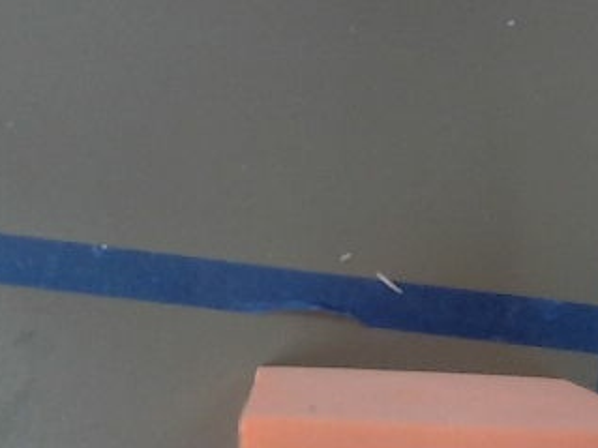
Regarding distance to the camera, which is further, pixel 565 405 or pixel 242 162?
pixel 242 162

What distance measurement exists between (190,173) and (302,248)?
0.088ft

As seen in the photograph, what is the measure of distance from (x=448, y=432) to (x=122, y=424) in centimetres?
8.3

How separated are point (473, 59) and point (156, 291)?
0.08m

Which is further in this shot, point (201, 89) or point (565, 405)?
point (201, 89)

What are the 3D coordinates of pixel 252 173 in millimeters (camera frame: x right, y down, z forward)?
(-9, -10, 175)

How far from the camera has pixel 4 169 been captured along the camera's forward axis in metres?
0.18

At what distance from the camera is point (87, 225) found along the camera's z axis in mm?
176

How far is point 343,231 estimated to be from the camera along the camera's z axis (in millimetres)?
175

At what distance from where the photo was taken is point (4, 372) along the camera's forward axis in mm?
175

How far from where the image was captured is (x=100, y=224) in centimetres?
17.6

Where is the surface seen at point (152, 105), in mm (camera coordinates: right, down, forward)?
(-29, -23, 176)

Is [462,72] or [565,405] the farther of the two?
[462,72]

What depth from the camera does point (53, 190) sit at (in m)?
0.18

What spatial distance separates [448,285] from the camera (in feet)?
0.57

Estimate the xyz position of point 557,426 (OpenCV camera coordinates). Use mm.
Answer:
(36, 28, 117)

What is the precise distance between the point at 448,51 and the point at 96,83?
0.07 metres

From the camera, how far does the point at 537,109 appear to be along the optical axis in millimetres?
175

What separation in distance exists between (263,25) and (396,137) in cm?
3.4

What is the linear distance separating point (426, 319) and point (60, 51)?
8.9 centimetres

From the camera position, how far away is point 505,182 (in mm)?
174
